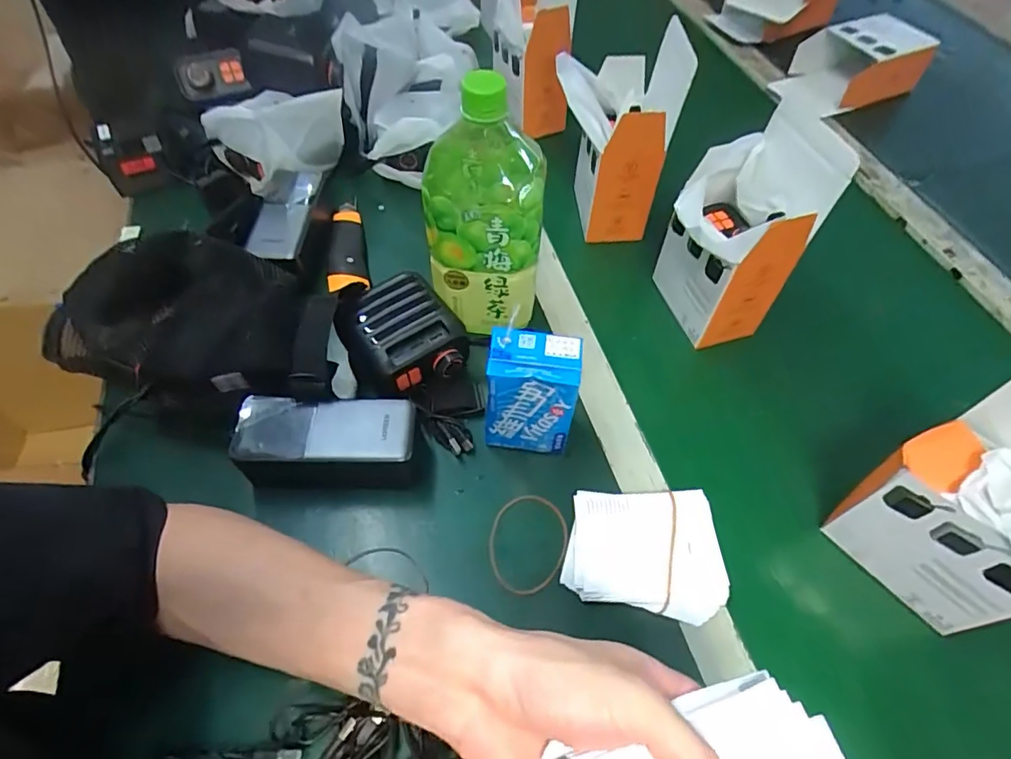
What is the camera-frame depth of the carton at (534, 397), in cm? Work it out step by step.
Edges: (533, 331), (534, 452)
True span across the line of sight ≈ 9.2 cm
Span in pixels = sqrt((534 - 533)^2 + (452 - 331)^2) = 121 px
Focal length ≈ 540 px
Distance from the camera = focal length * true span / span in pixels = 540 * 9.2 / 121 = 41.1 cm
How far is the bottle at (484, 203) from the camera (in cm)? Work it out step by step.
Edges: (491, 69), (469, 333)
True span across the line of sight ≈ 21.3 cm
Span in pixels = sqrt((491 - 469)^2 + (333 - 69)^2) = 265 px
Distance from the camera = focal length * true span / span in pixels = 540 * 21.3 / 265 = 43.4 cm
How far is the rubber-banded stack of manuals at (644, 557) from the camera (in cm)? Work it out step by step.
Edges: (560, 577), (729, 577)
True span across the line of sight ≈ 12.5 cm
Span in pixels = 729 - 560 = 169 px
Distance from the camera = focal length * true span / span in pixels = 540 * 12.5 / 169 = 39.9 cm
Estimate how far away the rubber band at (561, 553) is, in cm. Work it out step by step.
Edges: (529, 494), (529, 596)
True span across the line of sight ≈ 7.7 cm
Span in pixels = 596 - 494 = 102 px
Distance from the camera = focal length * true span / span in pixels = 540 * 7.7 / 102 = 40.8 cm
